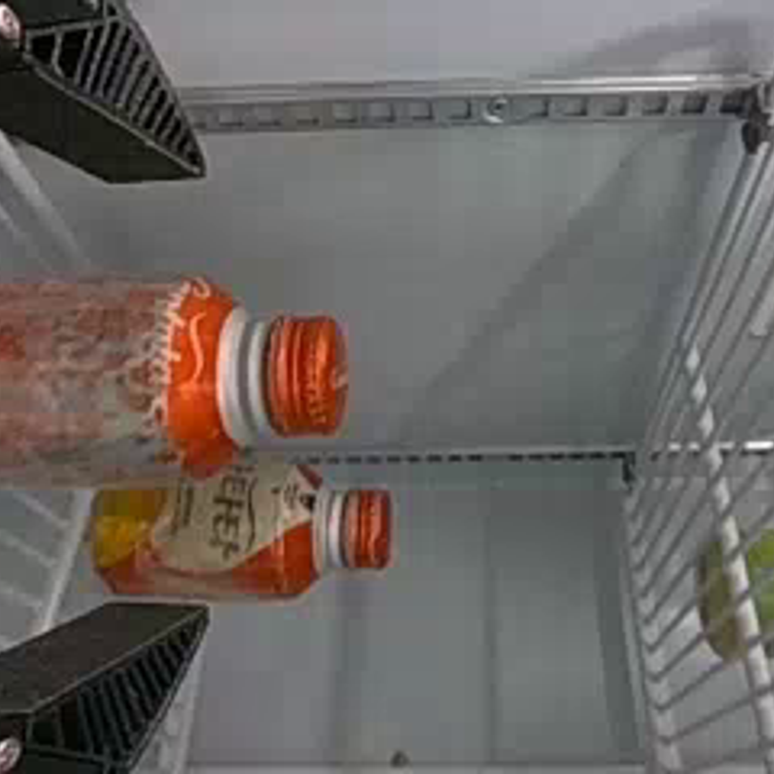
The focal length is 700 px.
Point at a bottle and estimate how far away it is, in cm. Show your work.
Pixel: (237, 536)
Endpoints: (95, 530), (388, 530)
Span in the image = 388 - 95 = 293 px
Physical span: about 12.7 cm
Depth = focal length * physical span / span in the image = 700 * 12.7 / 293 = 30.3 cm
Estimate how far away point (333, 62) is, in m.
0.241
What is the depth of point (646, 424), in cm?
45.0
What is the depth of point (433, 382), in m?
0.408
